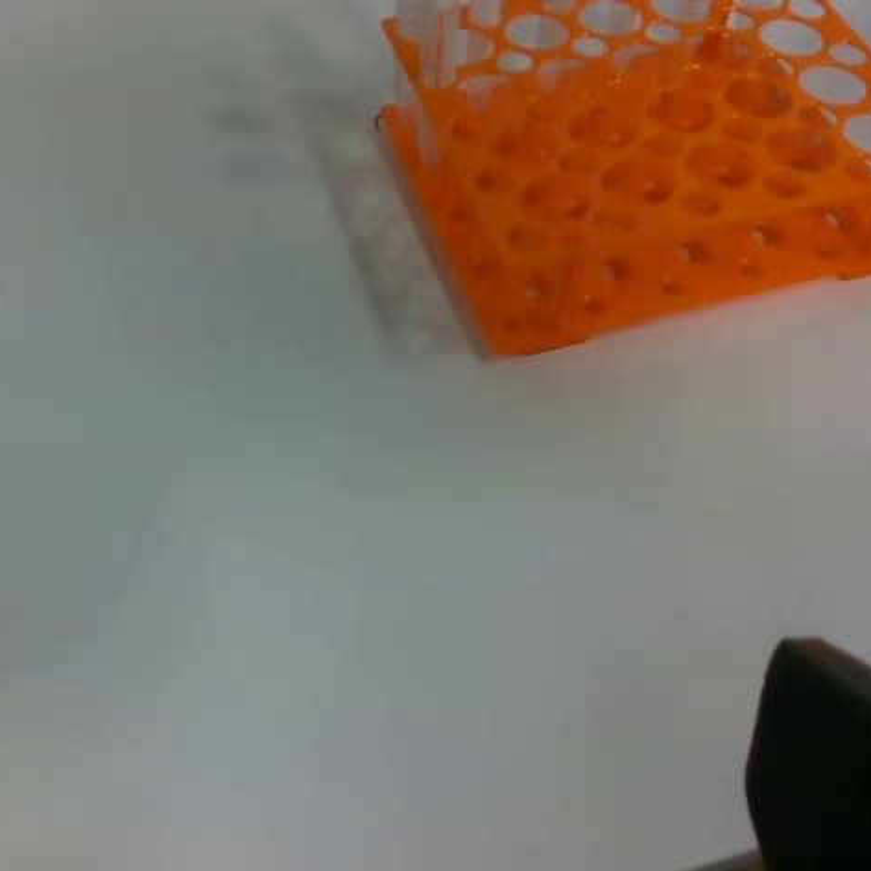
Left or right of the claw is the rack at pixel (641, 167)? Right, judging by the image.
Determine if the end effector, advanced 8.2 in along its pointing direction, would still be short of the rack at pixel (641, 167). yes
